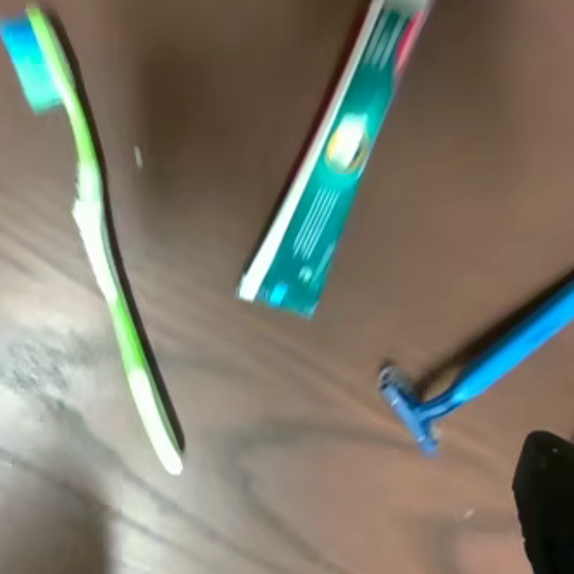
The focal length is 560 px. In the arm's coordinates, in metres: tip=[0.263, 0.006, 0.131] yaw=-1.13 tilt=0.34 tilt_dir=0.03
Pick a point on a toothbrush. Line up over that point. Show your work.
Toothbrush: at (28, 31)
Going straight down, the gripper lands at: (187, 301)
Gap right in the image ≈ -0.056 m
Gap up in the image ≈ 0.101 m
Image right, in the arm's axes = (cos(yaw), sin(yaw)) = (cos(-1.13), sin(-1.13)) = (0.427, -0.904)
Image up, in the arm's axes = (-sin(yaw), cos(yaw)) = (0.904, 0.427)
Move = gap right · image right + gap up · image up = -0.056 · (0.427, -0.904) + 0.101 · (0.904, 0.427) = (0.067, 0.094) m
New position = tip + move = (0.263, 0.006) + (0.067, 0.094) = (0.330, 0.100) m
Length of the move = √(0.067² + 0.094²) = 0.115 m
Lined up already (within 0.02 m)? 0.115 ≥ 0.02, so no
